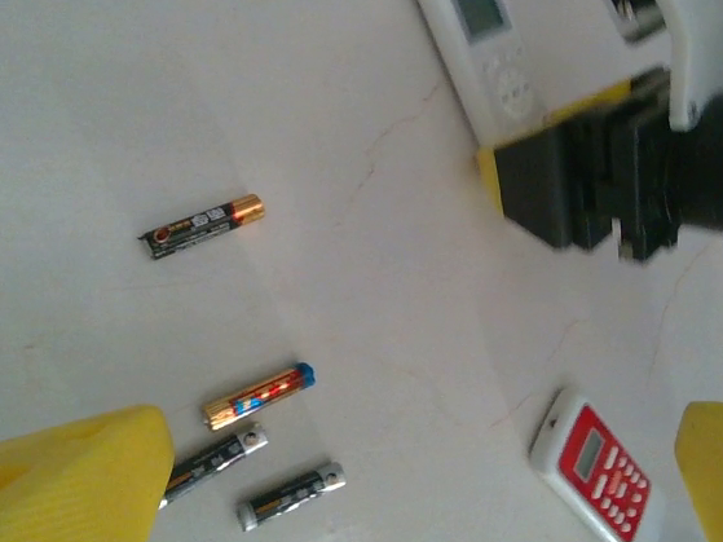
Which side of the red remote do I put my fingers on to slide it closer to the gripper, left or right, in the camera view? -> Right.
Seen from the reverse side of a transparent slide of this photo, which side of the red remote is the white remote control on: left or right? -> Right.
